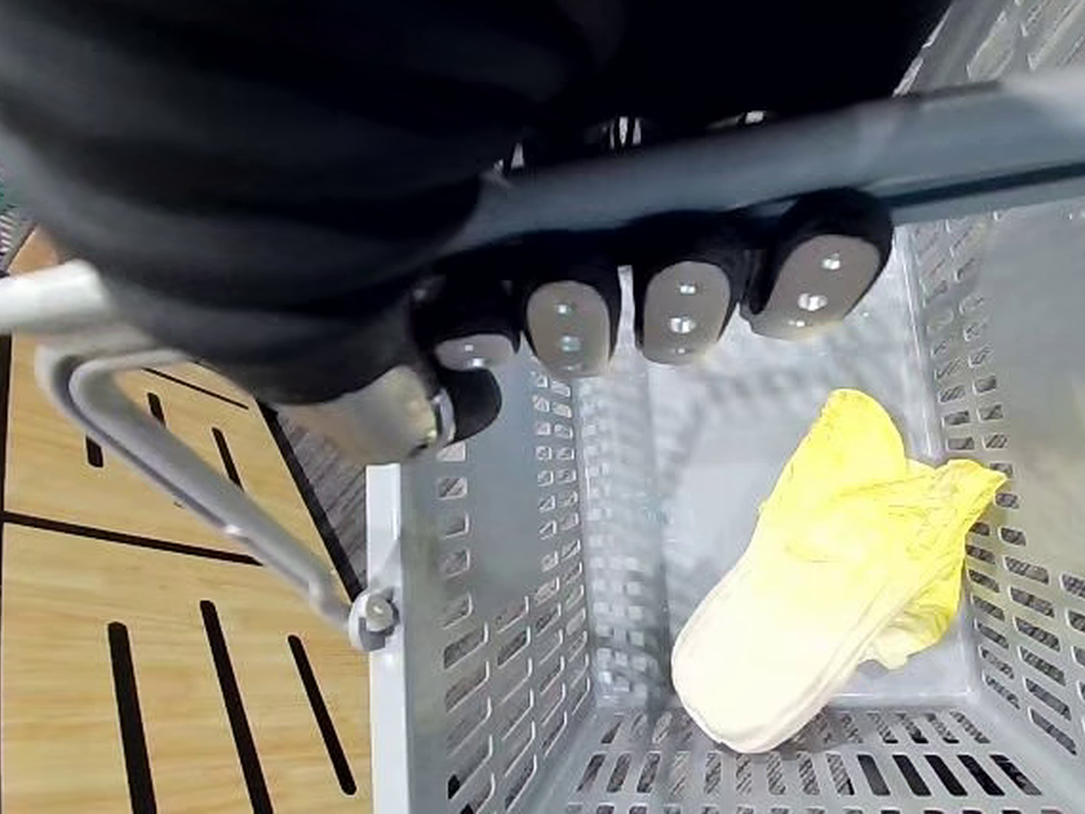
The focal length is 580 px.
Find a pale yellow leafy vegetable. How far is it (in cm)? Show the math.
Location: (830, 569)
Endpoints: (739, 751), (920, 462)
Size in the image = sqrt((920 - 739)**2 + (751 - 462)**2) = 341 px
Physical size ~ 16.7 cm
Depth = focal length * physical size / size in the image = 580 * 16.7 / 341 = 28.4 cm
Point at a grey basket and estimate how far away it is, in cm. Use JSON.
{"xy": [527, 641], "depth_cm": 27.2}
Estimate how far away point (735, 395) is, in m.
0.338
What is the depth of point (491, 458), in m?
0.251
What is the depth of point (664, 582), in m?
0.340
